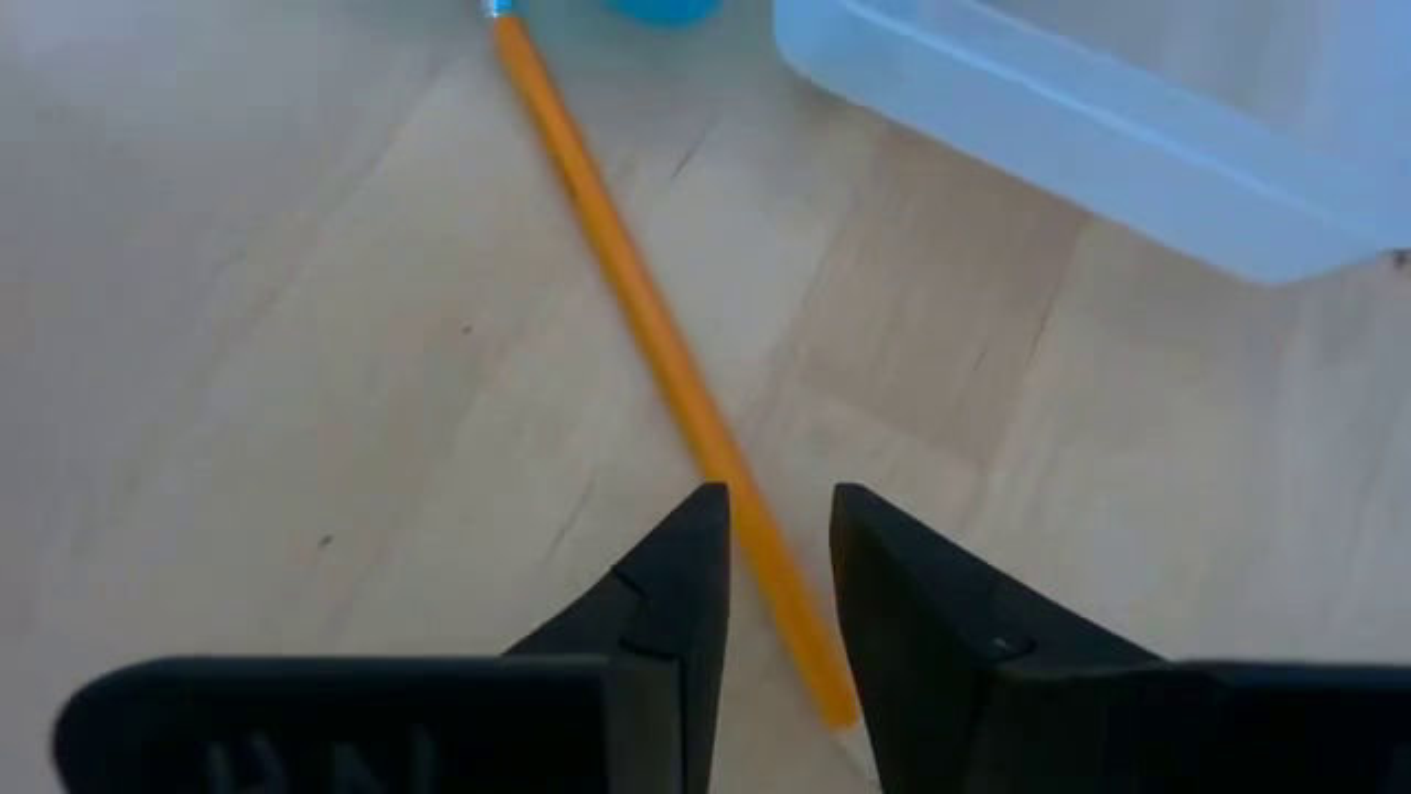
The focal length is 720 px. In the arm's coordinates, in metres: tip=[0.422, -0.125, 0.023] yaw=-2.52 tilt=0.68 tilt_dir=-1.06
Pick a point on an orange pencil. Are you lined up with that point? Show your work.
Orange pencil: at (662, 353)
Spot straight below the gripper: (756, 549)
Offset right in the picture ≈ -0.018 m
Offset up in the picture ≈ 0.037 m
Picture right, in the arm's axes = (cos(yaw), sin(yaw)) = (cos(-2.52), sin(-2.52)) = (-0.813, -0.582)
Picture up, in the arm's axes = (-sin(yaw), cos(yaw)) = (0.582, -0.813)
Move = offset right * picture right + offset up * picture up = -0.018 * (-0.813, -0.582) + 0.037 * (0.582, -0.813) = (0.036, -0.020) m
Target = tip + move = (0.422, -0.125) + (0.036, -0.020) = (0.458, -0.145) m
Length of the move = sqrt(0.036^2 + (-0.020)^2) = 0.041 m
Lined up (within 0.02 m)? 0.041 >= 0.02, so no
